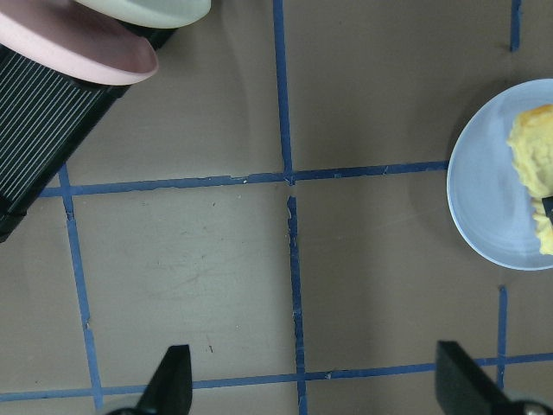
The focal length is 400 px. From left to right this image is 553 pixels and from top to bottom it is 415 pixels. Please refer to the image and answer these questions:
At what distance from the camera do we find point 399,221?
1.455 ft

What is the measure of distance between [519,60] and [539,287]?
25.4 centimetres

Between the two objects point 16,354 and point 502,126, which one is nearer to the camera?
point 502,126

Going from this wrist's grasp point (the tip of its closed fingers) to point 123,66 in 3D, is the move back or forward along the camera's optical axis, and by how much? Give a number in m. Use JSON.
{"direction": "forward", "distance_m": 0.148}

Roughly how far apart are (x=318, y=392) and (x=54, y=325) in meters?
0.314

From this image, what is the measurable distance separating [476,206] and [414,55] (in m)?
0.173

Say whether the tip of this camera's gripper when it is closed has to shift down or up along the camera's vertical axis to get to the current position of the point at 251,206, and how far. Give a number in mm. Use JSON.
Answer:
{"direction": "up", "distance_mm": 61}

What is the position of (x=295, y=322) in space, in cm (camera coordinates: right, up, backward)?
(2.0, -13.0, -46.1)

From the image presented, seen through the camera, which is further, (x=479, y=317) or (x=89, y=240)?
(x=479, y=317)

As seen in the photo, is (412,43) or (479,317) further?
(479,317)

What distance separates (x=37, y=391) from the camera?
0.466 m

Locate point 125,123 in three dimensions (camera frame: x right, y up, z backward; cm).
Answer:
(-15.9, 8.9, -41.5)

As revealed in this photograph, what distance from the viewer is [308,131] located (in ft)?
1.389

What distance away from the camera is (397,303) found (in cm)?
46.0

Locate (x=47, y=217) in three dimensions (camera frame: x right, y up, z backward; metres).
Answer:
(-0.249, -0.009, -0.430)

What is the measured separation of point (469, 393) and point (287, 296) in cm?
34.4

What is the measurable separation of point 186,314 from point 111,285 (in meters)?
0.088

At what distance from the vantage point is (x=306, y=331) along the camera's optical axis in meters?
0.463

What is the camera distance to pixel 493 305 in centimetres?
46.4

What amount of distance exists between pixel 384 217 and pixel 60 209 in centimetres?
35.1

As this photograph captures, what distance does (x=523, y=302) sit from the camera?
464mm

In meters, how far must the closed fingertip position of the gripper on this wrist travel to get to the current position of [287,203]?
0.283

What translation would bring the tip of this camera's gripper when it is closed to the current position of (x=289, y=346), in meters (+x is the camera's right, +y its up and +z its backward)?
(-0.001, -0.102, -0.306)

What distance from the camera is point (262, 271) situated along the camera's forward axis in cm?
44.9

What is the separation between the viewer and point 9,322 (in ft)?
1.477
